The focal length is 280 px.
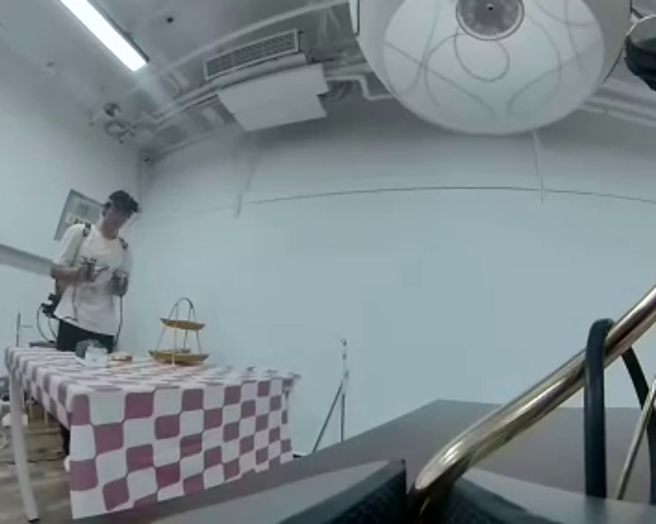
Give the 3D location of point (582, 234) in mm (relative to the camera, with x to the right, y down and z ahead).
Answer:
(1728, -282, 1437)

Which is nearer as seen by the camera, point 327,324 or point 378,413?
point 378,413

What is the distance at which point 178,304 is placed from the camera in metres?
2.688

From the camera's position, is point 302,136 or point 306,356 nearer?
point 306,356

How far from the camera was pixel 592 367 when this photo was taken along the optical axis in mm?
64

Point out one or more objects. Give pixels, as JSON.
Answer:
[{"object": "shade", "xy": [492, 0]}]

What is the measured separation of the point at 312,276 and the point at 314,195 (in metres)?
0.704

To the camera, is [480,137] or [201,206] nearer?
[480,137]

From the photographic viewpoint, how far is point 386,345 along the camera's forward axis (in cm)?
178.2

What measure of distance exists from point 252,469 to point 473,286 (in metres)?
1.602

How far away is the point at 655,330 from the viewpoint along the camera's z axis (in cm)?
99.9

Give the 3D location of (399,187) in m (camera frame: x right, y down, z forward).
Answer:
(0.522, -0.584, 2.118)

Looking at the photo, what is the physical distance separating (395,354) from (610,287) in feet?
5.236

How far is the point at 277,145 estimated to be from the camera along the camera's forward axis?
2.806 metres

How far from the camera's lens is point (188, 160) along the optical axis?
11.054 ft

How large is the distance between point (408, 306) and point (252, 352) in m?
1.271

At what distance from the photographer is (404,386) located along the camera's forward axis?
5.406 ft

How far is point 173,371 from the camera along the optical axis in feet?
3.477
